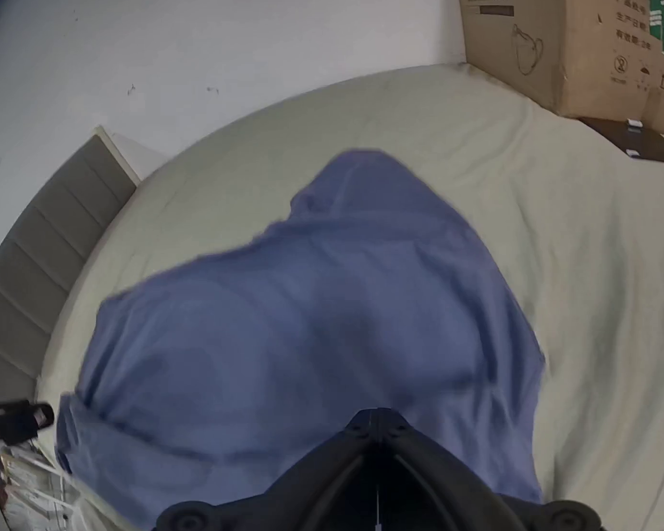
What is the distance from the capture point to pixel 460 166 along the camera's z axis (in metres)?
0.308

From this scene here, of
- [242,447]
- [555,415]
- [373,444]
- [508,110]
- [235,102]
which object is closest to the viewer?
[373,444]

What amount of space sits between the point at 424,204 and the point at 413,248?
0.206 feet

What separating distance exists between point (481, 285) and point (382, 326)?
0.250 feet

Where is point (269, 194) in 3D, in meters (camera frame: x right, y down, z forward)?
(-0.098, -0.110, 0.412)

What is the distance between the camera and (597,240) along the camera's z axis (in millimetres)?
181

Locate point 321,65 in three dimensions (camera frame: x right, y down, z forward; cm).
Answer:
(-6.7, -72.2, 82.7)

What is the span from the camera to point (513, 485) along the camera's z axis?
93 mm

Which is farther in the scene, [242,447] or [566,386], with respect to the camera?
[242,447]

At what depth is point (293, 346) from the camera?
204 millimetres

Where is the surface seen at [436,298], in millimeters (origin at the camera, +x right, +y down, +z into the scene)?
(73, 23, 181)

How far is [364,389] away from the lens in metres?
0.166

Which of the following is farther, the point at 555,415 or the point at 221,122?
the point at 221,122

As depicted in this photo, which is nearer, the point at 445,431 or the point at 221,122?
the point at 445,431

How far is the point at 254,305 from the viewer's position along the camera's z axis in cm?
23.5

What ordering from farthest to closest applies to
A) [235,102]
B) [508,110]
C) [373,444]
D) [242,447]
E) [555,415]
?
[235,102] → [508,110] → [242,447] → [555,415] → [373,444]

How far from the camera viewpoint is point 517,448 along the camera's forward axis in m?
0.105

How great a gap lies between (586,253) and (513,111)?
36.7 centimetres

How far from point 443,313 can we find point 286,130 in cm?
59.1

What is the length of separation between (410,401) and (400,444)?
0.300 ft

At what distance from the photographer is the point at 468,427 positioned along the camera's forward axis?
4.79 inches

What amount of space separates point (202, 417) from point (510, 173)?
416 millimetres

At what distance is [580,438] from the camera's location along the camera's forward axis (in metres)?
0.099
